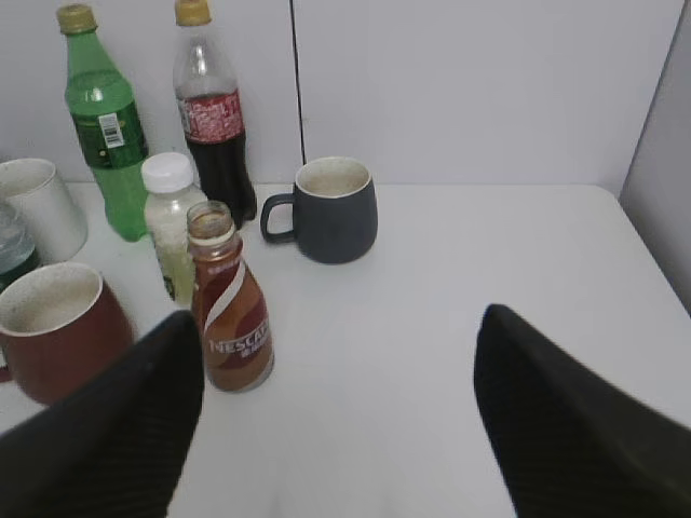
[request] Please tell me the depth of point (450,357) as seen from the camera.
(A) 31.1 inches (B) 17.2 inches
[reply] B
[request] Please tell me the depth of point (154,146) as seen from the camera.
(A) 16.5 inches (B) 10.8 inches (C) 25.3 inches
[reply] C
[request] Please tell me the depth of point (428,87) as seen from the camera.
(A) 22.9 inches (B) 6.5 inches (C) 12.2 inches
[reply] A
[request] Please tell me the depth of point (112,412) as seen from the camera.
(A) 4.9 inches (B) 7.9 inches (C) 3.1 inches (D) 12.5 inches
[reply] C
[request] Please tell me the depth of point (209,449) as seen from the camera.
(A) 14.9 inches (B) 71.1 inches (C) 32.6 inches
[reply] A
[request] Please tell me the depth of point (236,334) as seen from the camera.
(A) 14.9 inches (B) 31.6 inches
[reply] A
